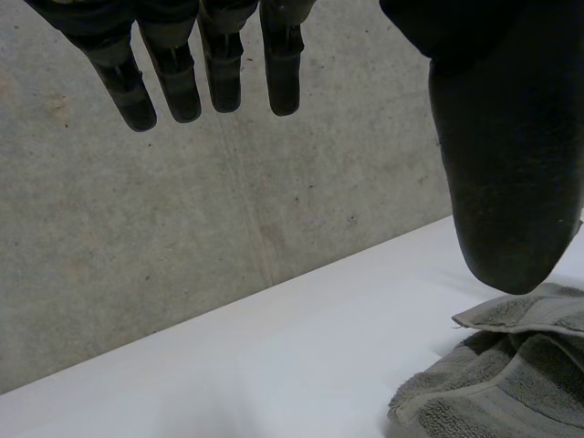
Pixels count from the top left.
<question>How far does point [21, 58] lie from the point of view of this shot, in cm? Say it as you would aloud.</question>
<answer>fifty-two centimetres</answer>
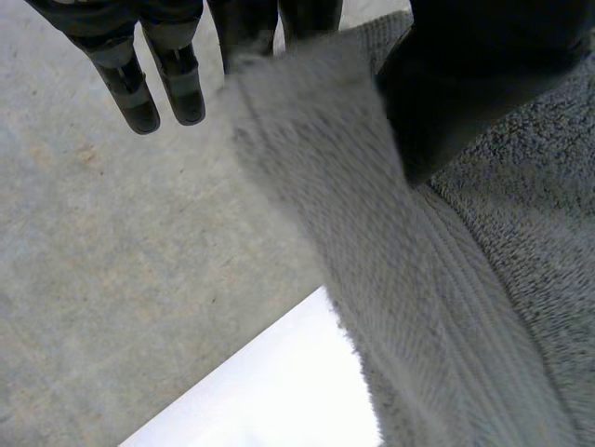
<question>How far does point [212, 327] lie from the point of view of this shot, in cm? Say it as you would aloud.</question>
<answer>sixty-three centimetres</answer>
